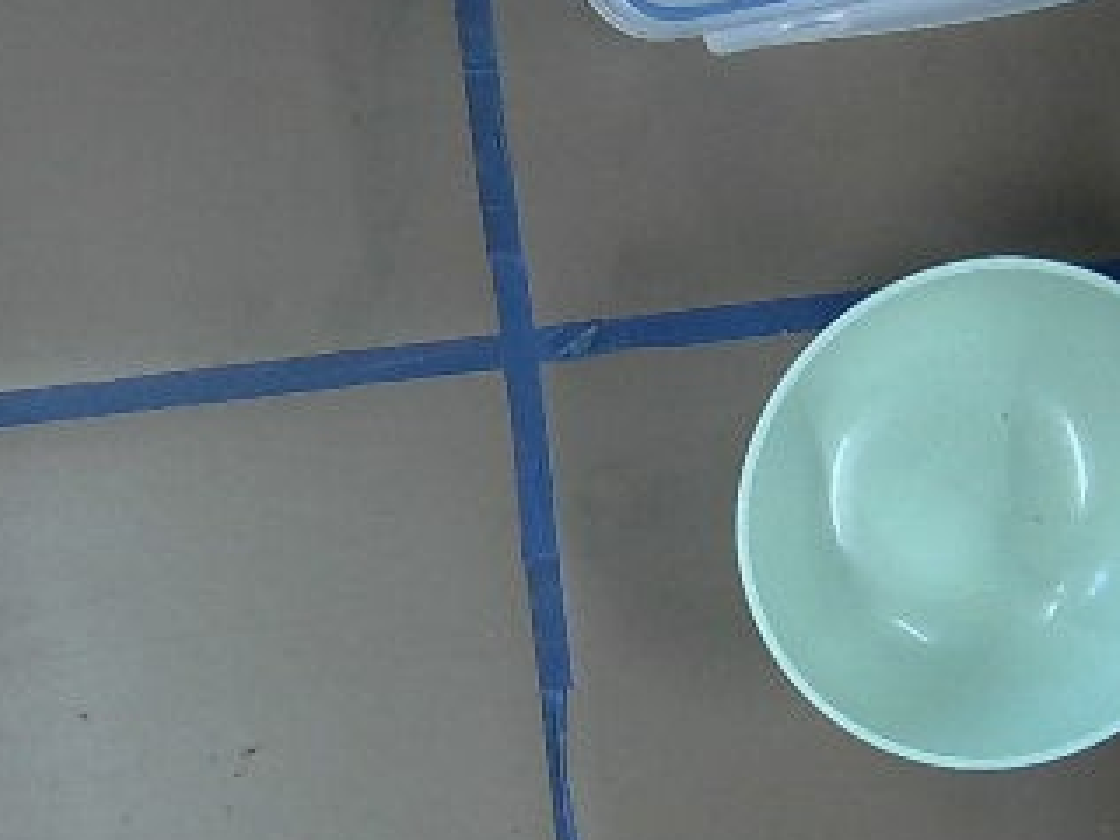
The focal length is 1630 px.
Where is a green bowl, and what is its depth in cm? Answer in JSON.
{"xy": [999, 509], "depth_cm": 47.7}
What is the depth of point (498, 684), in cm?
48.8
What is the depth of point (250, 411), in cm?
47.1
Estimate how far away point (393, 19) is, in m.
0.45
